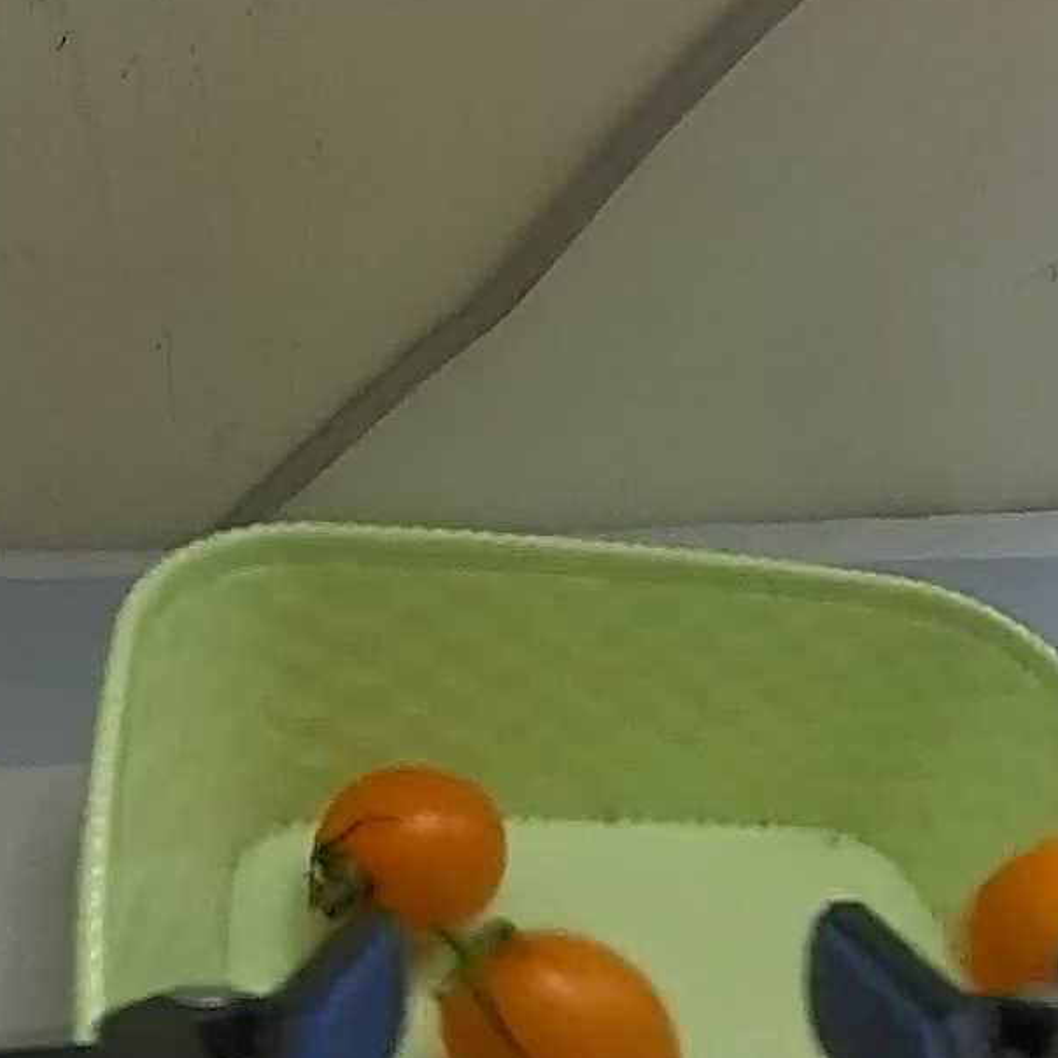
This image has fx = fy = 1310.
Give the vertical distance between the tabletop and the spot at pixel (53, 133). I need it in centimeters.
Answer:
about 9.5 cm
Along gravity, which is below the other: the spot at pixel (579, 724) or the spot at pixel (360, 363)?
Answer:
the spot at pixel (579, 724)
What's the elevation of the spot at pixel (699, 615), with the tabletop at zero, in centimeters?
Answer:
about 4.5 cm
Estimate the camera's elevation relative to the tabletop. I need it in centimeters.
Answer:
about 17.1 cm
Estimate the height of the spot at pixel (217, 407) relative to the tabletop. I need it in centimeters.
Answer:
about 3.2 cm
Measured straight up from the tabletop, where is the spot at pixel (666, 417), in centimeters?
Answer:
about 3.1 cm
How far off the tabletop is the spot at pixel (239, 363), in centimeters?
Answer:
about 4.3 cm
